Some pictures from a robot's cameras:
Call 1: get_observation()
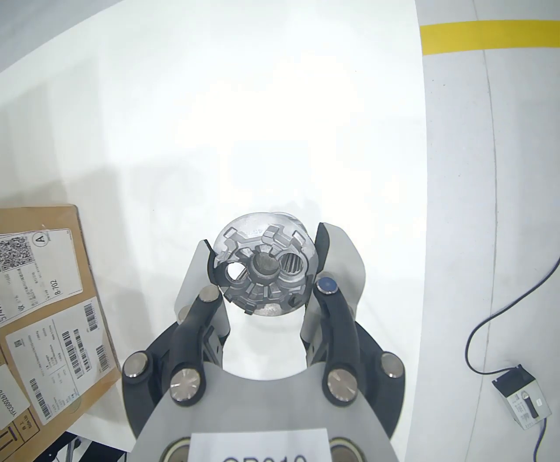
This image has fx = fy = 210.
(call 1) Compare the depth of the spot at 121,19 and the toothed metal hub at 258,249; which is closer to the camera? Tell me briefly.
Pretty sure it's the toothed metal hub at 258,249.

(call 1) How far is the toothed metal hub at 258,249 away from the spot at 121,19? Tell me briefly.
About 27.3 centimeters, straight-line.

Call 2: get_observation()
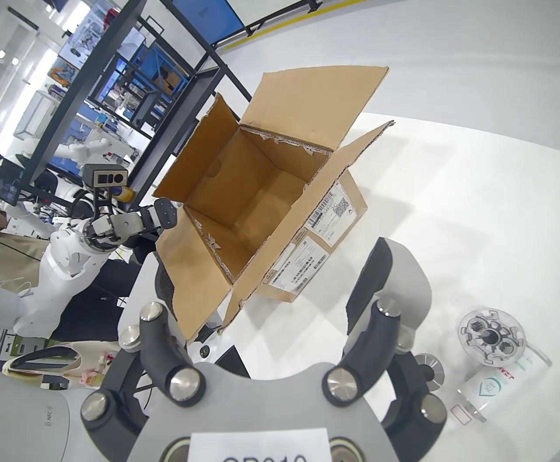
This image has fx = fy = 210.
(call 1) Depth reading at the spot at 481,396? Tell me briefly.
It's 78.2 centimeters away.

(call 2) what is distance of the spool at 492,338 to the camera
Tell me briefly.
19.8 centimeters.

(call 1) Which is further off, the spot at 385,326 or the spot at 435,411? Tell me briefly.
The spot at 435,411 is further away.

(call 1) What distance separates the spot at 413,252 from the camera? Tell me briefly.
18.1 centimeters or so.

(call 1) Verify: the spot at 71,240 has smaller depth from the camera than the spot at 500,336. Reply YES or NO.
YES

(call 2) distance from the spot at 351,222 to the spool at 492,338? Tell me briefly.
Estimated: 23.3 centimeters.

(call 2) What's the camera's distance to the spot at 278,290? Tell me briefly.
36.2 centimeters, roughly.

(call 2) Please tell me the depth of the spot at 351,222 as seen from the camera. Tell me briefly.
The spot at 351,222 sits about 37.9 centimeters away.

